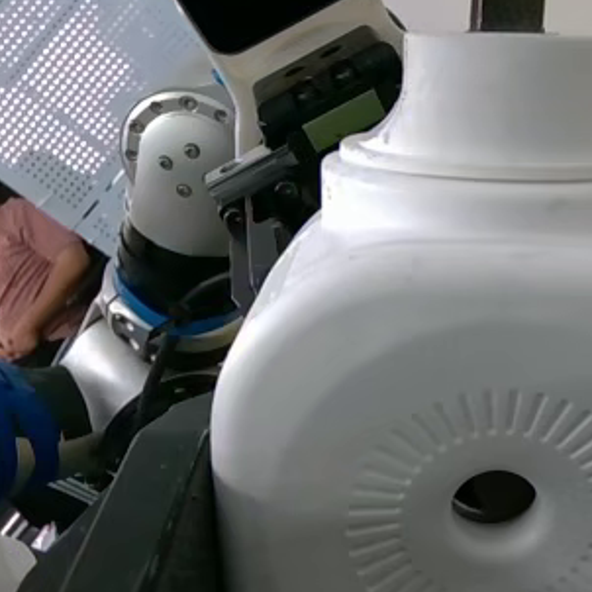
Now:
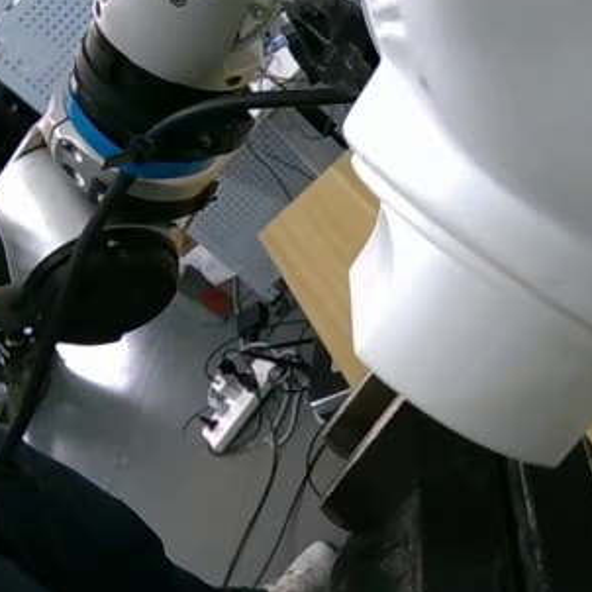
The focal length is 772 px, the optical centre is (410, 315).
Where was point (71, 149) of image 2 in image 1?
[124, 321]
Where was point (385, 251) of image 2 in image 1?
moved
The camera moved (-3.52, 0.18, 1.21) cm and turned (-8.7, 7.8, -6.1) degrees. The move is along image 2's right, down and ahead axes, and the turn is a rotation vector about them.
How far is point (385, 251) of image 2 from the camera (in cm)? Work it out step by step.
In image 1: it moved, so can't triangulate
Depth by eye ≈ 6.8 cm
